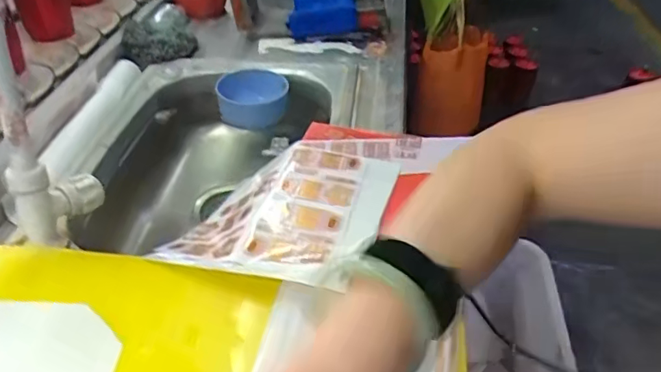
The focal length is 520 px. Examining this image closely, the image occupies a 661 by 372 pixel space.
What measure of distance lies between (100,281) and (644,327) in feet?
3.89

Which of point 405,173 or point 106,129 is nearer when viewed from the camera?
point 405,173

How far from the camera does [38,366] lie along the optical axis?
43.9 cm

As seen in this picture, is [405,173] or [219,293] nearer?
[219,293]

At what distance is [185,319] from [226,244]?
0.10 meters

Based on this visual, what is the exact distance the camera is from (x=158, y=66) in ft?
2.77

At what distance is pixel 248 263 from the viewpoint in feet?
1.66

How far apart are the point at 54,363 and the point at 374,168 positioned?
382 millimetres

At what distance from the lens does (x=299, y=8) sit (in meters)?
0.92

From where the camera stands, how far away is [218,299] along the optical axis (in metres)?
0.47

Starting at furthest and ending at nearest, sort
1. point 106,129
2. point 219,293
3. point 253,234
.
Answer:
point 106,129
point 253,234
point 219,293

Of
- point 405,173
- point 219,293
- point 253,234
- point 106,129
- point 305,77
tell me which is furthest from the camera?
point 305,77

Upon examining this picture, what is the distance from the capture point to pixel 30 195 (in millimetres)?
508

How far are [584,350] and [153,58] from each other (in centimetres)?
113.2

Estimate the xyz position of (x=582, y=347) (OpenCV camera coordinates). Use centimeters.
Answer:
(59.2, 37.9, 121.8)

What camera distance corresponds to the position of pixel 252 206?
0.58 m

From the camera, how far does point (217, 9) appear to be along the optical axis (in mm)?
1037

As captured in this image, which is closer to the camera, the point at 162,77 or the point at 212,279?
the point at 212,279

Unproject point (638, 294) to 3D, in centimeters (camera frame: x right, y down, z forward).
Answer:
(68.8, 24.3, 115.9)

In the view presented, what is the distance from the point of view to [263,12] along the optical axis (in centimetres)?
100.2

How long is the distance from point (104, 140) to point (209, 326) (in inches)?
14.17

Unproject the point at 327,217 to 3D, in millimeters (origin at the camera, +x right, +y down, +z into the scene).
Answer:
(-3, 34, 554)

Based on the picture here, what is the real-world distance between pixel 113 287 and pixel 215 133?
40.0 cm
